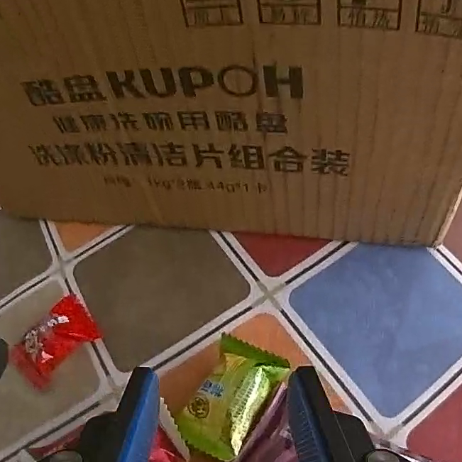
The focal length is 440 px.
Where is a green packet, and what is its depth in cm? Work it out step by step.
Pixel: (218, 417)
Edge pixels: (200, 451), (258, 348)
Span in pixels = √((258 - 200)² + (451 - 348)²) = 118 px
Physical span ≈ 4.2 cm
Depth = focal length × physical span / span in pixels = 440 × 4.2 / 118 = 15.7 cm
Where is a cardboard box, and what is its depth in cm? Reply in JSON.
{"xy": [273, 42], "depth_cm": 11.3}
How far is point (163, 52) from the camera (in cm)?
12.3
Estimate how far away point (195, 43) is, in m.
0.118
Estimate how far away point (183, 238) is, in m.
0.210
